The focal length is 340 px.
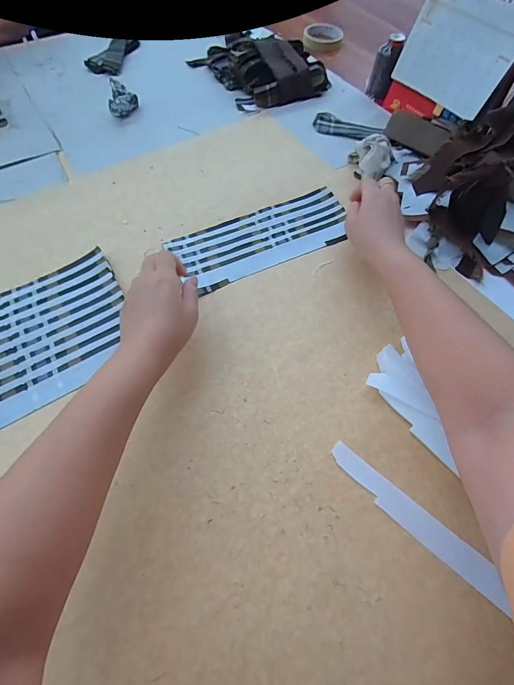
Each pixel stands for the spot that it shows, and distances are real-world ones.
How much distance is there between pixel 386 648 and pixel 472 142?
22.92 inches

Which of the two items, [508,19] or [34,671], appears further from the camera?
[508,19]

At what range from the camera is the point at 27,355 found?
1.236 feet

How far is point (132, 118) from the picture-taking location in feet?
1.933

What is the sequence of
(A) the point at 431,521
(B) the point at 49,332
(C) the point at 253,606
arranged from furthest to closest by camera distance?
(B) the point at 49,332
(A) the point at 431,521
(C) the point at 253,606

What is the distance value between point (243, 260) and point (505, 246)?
351 millimetres

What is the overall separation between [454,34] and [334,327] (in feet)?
1.599

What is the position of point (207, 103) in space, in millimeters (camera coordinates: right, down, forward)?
(-90, -440, 617)

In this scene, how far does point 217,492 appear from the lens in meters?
0.321

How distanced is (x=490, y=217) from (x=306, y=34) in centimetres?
60.0

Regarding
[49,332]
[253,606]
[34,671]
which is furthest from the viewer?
[49,332]

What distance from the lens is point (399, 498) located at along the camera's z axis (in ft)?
1.042

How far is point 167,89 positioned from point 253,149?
0.782ft

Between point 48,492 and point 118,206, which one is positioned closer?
point 48,492

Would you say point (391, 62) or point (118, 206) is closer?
point (118, 206)

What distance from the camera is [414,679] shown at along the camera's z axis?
0.257 metres

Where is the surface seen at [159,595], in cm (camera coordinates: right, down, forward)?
(-8.1, 21.0, 28.2)

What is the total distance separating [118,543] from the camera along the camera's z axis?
0.974ft

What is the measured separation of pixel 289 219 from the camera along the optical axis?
0.484 metres

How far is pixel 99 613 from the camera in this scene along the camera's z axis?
275 mm

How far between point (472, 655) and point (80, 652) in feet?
0.997

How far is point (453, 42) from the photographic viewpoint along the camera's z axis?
49.5 centimetres

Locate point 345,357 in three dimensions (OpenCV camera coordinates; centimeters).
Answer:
(10.3, 1.7, 39.1)
